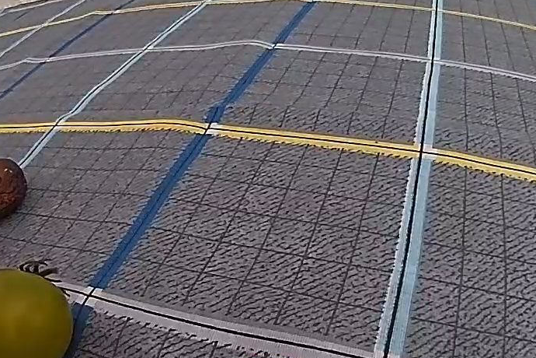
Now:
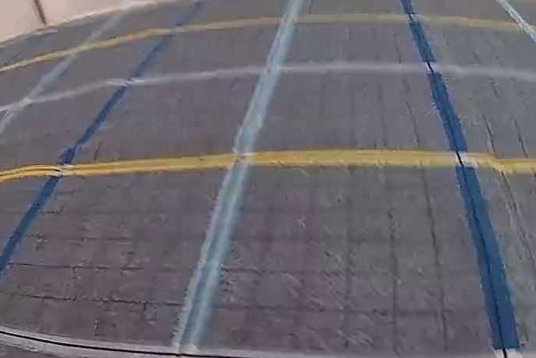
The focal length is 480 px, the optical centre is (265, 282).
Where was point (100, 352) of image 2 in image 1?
[285, 348]
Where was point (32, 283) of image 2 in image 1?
[185, 257]
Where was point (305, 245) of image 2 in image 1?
[505, 265]
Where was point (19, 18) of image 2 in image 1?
out of view
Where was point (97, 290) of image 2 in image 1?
[274, 279]
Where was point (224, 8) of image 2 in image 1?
out of view
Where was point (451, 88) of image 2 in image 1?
out of view
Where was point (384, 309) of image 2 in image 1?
out of view
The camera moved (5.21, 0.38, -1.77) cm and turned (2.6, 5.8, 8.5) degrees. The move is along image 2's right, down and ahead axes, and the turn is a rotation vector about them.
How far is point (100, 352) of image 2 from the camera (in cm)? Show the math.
In image 1: (285, 348)
Lens distortion: too large to triangulate
Depth ≈ 15.8 cm
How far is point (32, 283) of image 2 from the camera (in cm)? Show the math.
In image 1: (185, 257)
Lens distortion: too large to triangulate
Depth ≈ 18.6 cm
